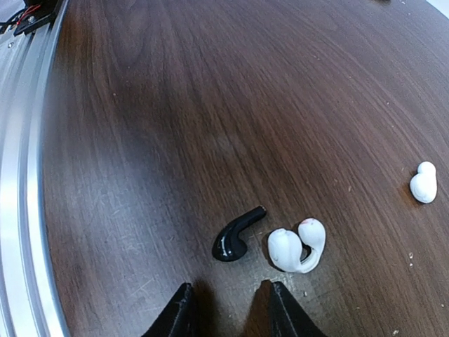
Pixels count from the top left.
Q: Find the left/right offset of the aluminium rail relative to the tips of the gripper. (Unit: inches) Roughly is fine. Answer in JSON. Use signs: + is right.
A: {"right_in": -5}
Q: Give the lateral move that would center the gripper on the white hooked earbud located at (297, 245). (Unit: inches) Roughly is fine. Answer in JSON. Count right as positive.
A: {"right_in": 1}
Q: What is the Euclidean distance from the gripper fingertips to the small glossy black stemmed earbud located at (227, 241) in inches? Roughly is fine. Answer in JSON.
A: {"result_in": 1}
